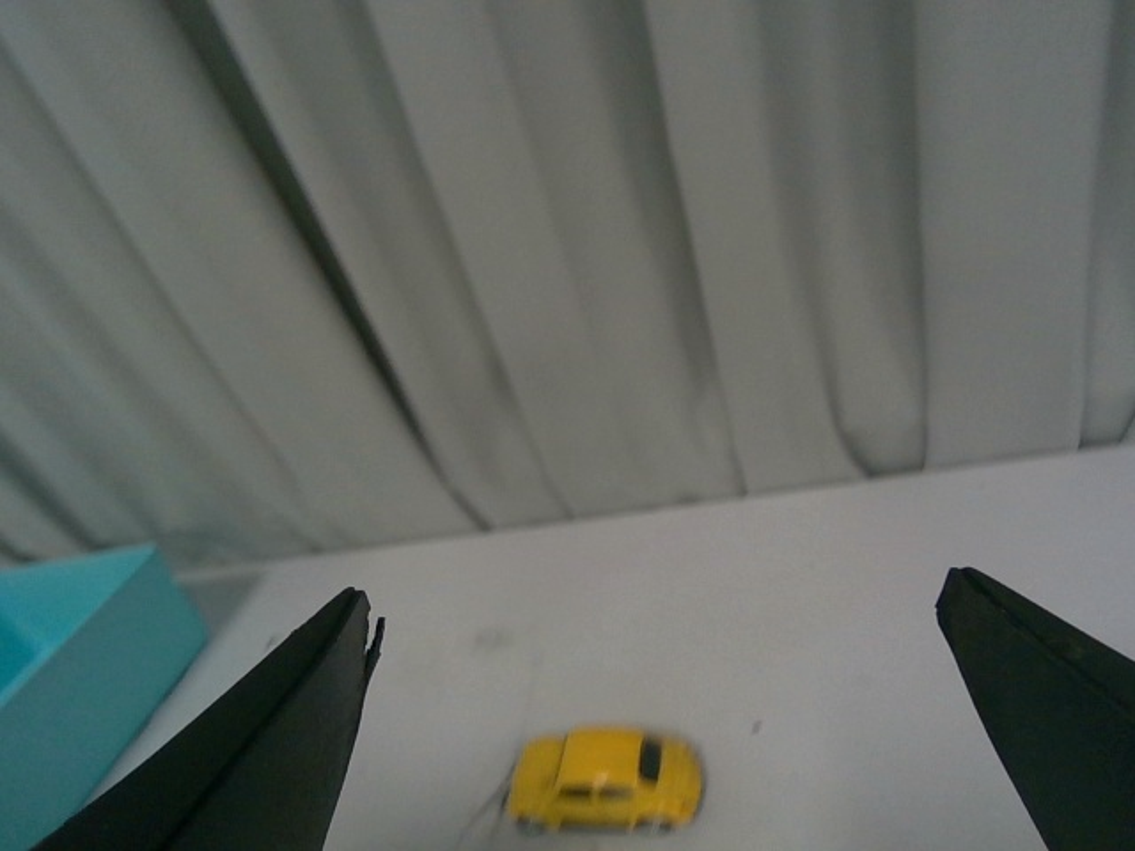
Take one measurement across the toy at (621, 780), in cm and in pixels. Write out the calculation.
Actual size ≈ 10.0 cm
Endpoints: (513, 780), (701, 780)
Size in pixels = 701 - 513 = 188 px
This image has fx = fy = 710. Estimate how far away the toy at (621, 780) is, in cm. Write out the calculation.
Depth = focal length * actual size / size in pixels = 710 * 10.0 / 188 = 37.8 cm
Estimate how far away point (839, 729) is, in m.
0.36
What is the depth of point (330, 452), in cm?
58.3
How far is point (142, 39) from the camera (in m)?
0.39
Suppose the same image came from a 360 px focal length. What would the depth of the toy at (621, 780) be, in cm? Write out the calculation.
Depth = focal length * actual size / size in pixels = 360 * 10.0 / 188 = 19.1 cm
